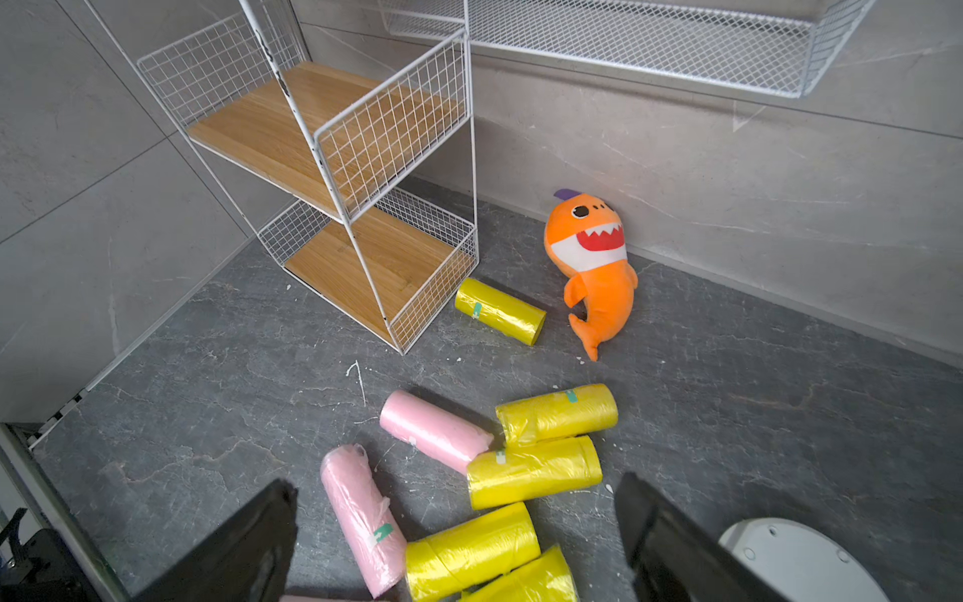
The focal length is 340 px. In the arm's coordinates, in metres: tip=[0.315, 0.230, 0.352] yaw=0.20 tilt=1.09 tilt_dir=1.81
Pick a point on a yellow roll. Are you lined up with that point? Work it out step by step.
Yellow roll: pixel (473, 553)
Spot straight below the gripper: (486, 543)
Gap right in the picture ≈ -0.014 m
Gap up in the picture ≈ -0.007 m
Picture right, in the arm's axes = (cos(yaw), sin(yaw)) = (cos(0.20), sin(0.20)) = (0.980, 0.199)
Picture up, in the arm's axes = (-sin(yaw), cos(yaw)) = (-0.199, 0.980)
Move = gap right * picture right + gap up * picture up = -0.014 * (0.980, 0.199) + (-0.007) * (-0.199, 0.980) = (-0.012, -0.010) m
Target = tip + move = (0.315, 0.230) + (-0.012, -0.010) = (0.303, 0.220) m
Length of the move = sqrt((-0.012)^2 + (-0.010)^2) = 0.016 m
Lined up (within 0.02 m)? 0.016 < 0.02, so yes
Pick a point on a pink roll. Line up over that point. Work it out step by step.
Pink roll: pixel (449, 440)
Spot straight below the gripper: (486, 543)
Gap right in the picture ≈ -0.040 m
Gap up in the picture ≈ 0.093 m
Picture right, in the arm's axes = (cos(yaw), sin(yaw)) = (cos(0.20), sin(0.20)) = (0.980, 0.199)
Picture up, in the arm's axes = (-sin(yaw), cos(yaw)) = (-0.199, 0.980)
Move = gap right * picture right + gap up * picture up = -0.040 * (0.980, 0.199) + 0.093 * (-0.199, 0.980) = (-0.058, 0.083) m
Target = tip + move = (0.315, 0.230) + (-0.058, 0.083) = (0.257, 0.313) m
Length of the move = sqrt((-0.058)^2 + 0.083^2) = 0.101 m
Lined up already (within 0.02 m)? 0.101 >= 0.02, so no
